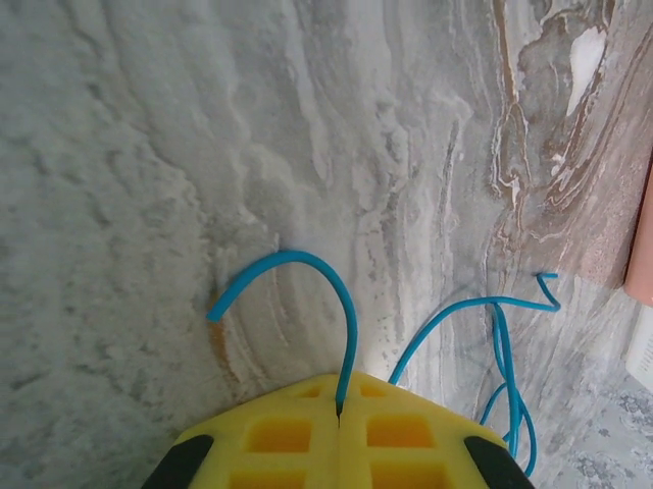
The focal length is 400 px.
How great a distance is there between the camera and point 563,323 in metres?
0.206

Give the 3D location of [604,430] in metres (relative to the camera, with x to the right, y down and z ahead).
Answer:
(0.399, 0.271, 0.578)

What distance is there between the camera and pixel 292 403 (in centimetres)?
7.5

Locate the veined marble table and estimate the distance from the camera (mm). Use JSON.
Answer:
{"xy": [153, 154], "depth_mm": 47}

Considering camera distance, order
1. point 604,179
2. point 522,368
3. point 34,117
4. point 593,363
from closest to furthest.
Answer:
1. point 34,117
2. point 604,179
3. point 522,368
4. point 593,363

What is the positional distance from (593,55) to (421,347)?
92 millimetres

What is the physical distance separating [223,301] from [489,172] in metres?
0.071

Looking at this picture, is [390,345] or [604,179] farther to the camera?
[604,179]

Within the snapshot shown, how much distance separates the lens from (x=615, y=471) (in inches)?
21.54

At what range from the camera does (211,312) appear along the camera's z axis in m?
0.062

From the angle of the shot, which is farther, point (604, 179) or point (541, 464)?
point (541, 464)

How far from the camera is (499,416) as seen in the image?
0.201 m

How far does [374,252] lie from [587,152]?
96 millimetres

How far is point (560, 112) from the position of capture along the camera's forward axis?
0.108 m

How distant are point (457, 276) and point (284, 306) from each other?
0.057 m

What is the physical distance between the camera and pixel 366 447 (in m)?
0.061

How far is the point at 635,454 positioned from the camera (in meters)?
0.550

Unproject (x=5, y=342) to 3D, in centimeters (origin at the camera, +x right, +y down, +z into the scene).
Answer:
(-3.7, 1.1, 4.5)
